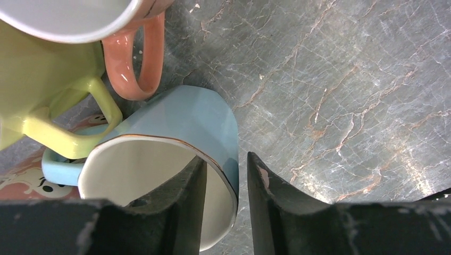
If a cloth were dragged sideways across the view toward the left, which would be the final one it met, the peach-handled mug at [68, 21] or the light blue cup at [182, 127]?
the peach-handled mug
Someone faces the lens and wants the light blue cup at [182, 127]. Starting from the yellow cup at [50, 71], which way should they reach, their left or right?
left
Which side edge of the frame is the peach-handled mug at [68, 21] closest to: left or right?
left
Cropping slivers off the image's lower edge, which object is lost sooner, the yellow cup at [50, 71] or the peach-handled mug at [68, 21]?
the yellow cup
